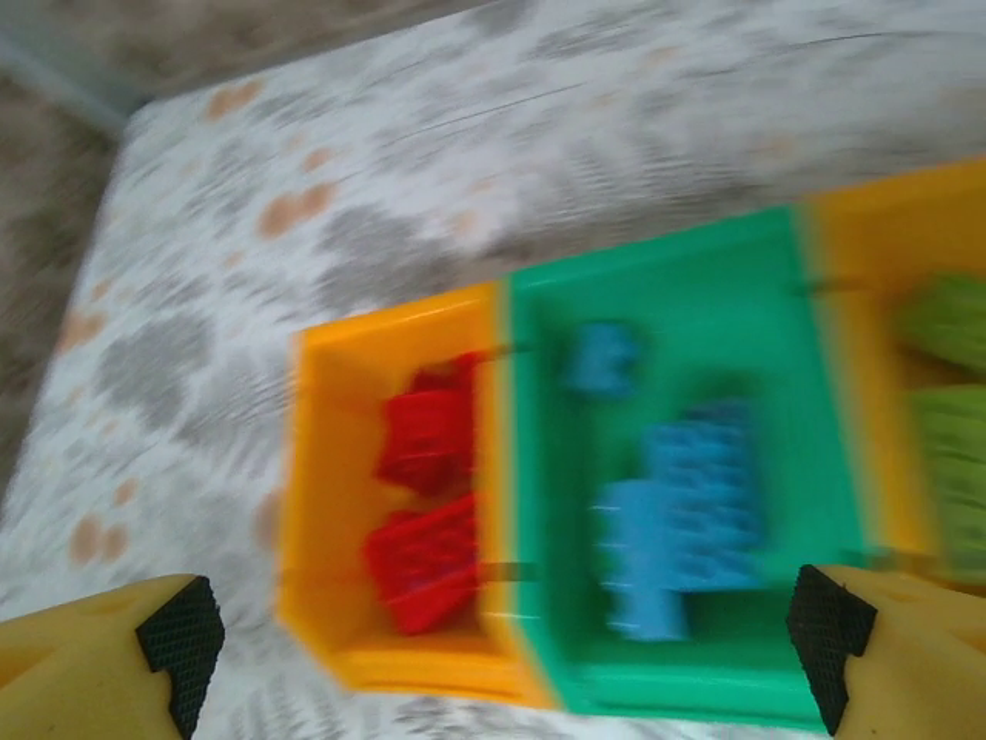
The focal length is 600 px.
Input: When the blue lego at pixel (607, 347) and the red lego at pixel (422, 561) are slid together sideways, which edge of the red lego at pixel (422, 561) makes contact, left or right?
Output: right
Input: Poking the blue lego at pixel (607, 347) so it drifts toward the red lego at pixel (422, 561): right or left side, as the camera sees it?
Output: right
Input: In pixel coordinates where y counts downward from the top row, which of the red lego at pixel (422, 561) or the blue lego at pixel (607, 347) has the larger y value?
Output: the red lego
